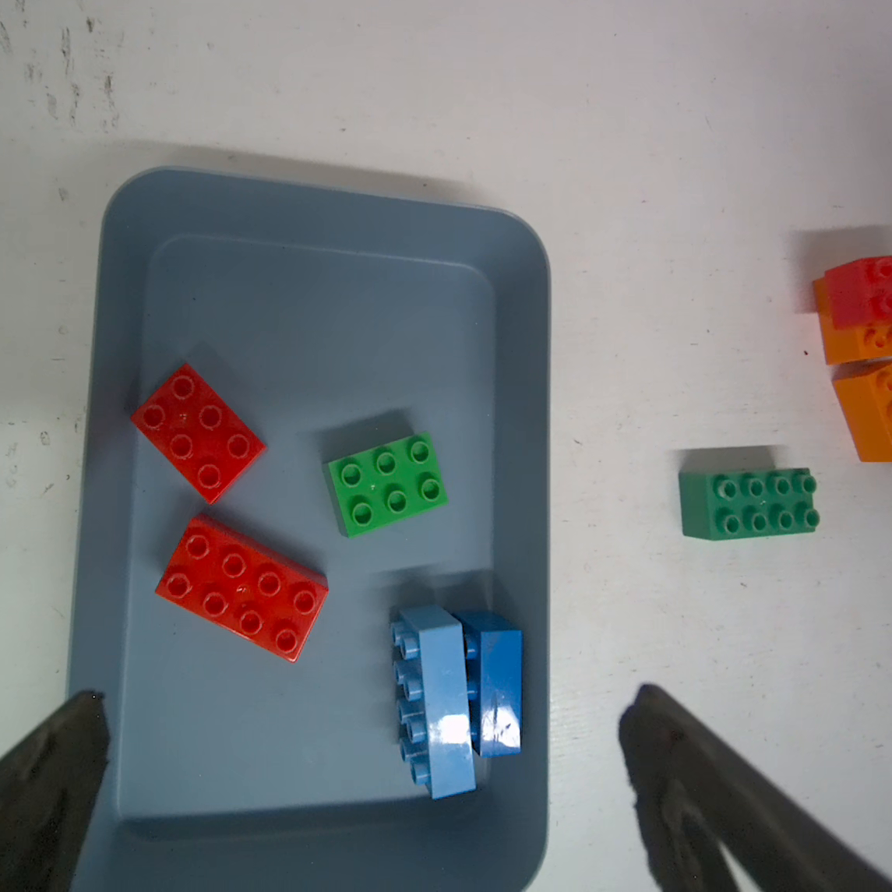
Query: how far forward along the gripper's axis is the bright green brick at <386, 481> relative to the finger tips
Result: 5.1 in
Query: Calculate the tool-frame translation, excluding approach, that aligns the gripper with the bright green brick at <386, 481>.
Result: 0.3 in right, then 1.5 in down
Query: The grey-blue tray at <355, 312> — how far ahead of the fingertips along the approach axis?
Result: 7.3 in
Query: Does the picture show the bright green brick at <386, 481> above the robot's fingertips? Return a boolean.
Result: True
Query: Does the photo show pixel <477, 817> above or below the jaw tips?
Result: Below
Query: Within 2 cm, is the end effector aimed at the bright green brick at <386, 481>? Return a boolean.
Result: False
